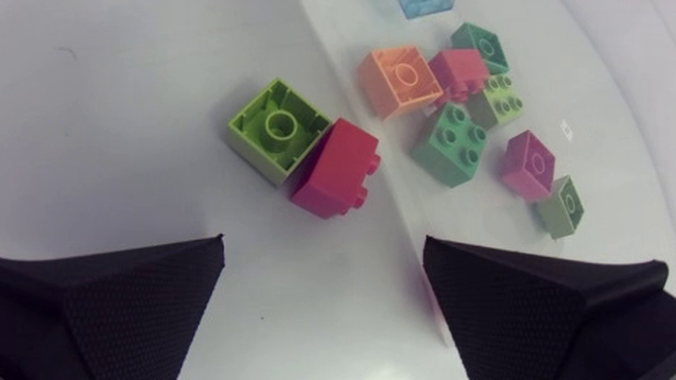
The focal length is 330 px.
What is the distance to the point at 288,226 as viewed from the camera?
143 millimetres

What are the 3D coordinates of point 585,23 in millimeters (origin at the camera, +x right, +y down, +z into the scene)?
(389, -244, 352)

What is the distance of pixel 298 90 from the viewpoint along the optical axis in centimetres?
16.0

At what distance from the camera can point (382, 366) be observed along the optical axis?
142 millimetres

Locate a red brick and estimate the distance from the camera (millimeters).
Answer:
[334, 166], 123 millimeters

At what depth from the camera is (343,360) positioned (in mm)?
136

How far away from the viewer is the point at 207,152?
0.137 meters

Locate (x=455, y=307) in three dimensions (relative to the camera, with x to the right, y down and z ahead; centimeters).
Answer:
(3.3, 3.4, 8.5)

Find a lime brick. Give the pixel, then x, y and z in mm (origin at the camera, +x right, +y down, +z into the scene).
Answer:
(276, 127), at (-26, -27, 138)

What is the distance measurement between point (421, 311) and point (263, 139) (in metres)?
0.112

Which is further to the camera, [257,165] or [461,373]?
[461,373]

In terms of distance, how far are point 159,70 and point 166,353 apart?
0.425ft

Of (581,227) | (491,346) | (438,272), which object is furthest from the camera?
(581,227)

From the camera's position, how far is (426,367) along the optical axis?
14.9 centimetres

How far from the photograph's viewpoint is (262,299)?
0.431 feet

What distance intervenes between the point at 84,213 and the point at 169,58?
8.6 cm

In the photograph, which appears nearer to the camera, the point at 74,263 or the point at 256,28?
the point at 74,263

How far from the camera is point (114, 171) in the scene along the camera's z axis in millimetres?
120

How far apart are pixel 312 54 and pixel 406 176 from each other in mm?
84
